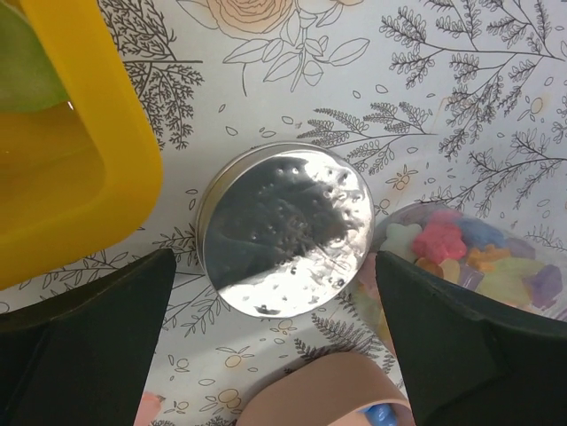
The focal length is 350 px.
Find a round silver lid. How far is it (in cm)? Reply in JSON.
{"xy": [286, 217], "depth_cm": 14.9}
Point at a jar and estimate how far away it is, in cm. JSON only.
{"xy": [457, 248], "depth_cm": 15.7}
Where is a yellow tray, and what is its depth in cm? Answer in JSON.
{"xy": [112, 170], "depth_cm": 7.4}
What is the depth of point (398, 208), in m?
0.19
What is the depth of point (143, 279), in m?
0.12
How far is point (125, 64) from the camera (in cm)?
12.1
